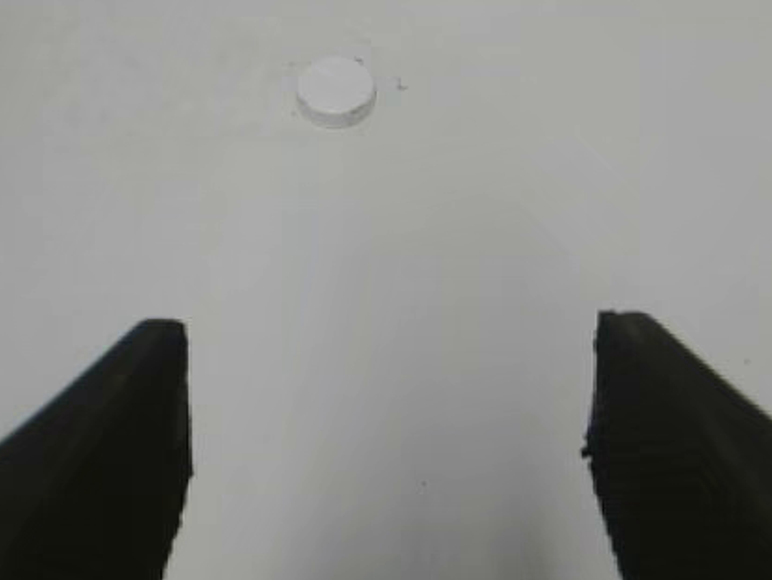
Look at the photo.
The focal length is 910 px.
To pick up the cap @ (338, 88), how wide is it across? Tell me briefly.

Just about 4.0 centimetres.

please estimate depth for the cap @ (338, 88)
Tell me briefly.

Estimated at 46.1 centimetres.

